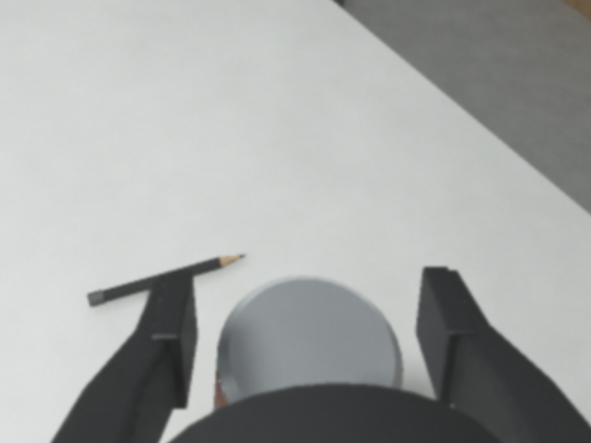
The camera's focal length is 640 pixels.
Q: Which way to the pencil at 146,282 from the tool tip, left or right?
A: Horizontally, the pencil at 146,282 is offset from the gripper to the left.
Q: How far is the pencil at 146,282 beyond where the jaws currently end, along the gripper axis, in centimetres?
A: The approach-axis offset between the TCP and the pencil at 146,282 is 13.7 cm.
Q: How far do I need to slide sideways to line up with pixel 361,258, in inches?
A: I need to move sideways to line up with pixel 361,258, and the move is 1.7 in to the right.
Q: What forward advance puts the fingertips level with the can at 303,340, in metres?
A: The fingertips would draw level with the can at 303,340 after a forward move of 0.014 m.
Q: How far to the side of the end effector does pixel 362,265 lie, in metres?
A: I need to move sideways to line up with pixel 362,265, and the move is 0.045 m to the right.
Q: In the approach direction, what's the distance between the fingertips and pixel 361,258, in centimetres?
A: In the pointing direction, the distance still to close between the jaws and pixel 361,258 is 17.2 cm.
